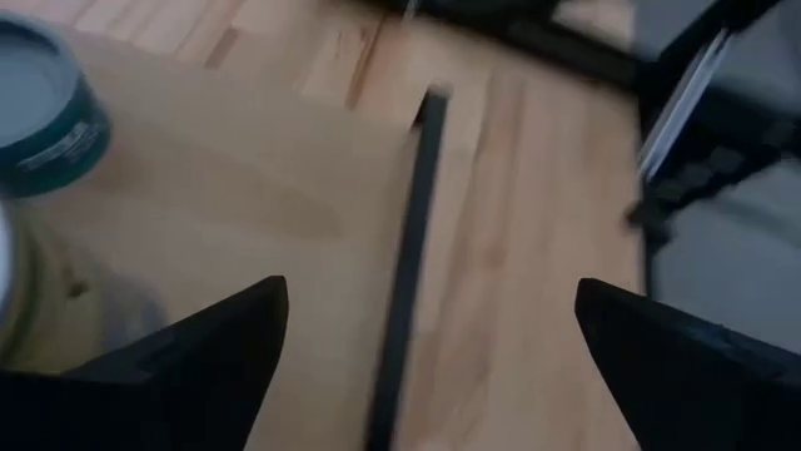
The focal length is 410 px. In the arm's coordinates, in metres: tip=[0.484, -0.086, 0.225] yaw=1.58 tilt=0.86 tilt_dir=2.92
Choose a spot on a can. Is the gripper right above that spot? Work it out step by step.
Can: at (54, 119)
Where the gripper would land: (399, 337)
Gap right in the picture ≈ -0.135 m
Gap up in the picture ≈ 0.073 m
Picture right, in the arm's axes = (cos(yaw), sin(yaw)) = (cos(1.58), sin(1.58)) = (-0.009, 1.000)
Picture up, in the arm's axes = (-sin(yaw), cos(yaw)) = (-1.000, -0.009)
Move = gap right · picture right + gap up · picture up = -0.135 · (-0.009, 1.000) + 0.073 · (-1.000, -0.009) = (-0.072, -0.136) m
New position = tip + move = (0.484, -0.086) + (-0.072, -0.136) = (0.412, -0.222) m
Length of the move = √((-0.072)² + (-0.136)²) = 0.154 m
Lined up (within 0.02 m)? 0.154 ≥ 0.02, so no
